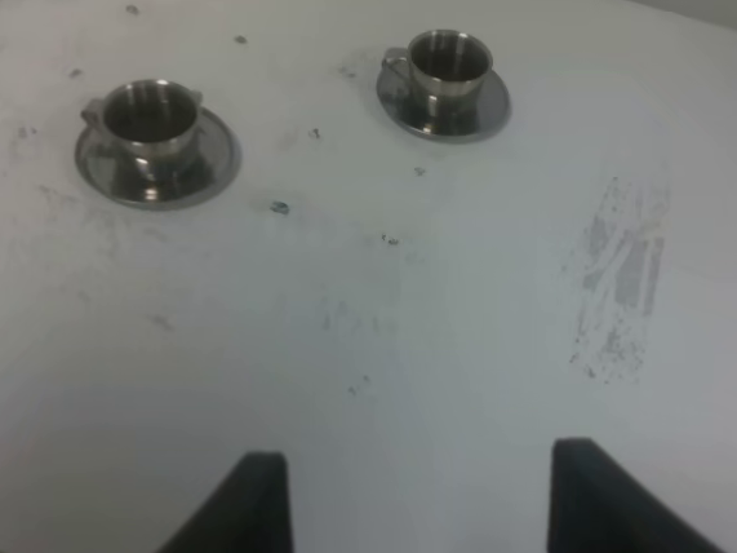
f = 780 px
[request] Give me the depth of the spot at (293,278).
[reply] 0.447 metres
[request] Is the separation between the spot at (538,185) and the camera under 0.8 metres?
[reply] yes
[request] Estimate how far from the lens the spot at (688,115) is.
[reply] 0.577 metres
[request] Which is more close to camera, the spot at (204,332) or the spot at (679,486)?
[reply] the spot at (679,486)
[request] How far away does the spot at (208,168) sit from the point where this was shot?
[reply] 0.486 metres
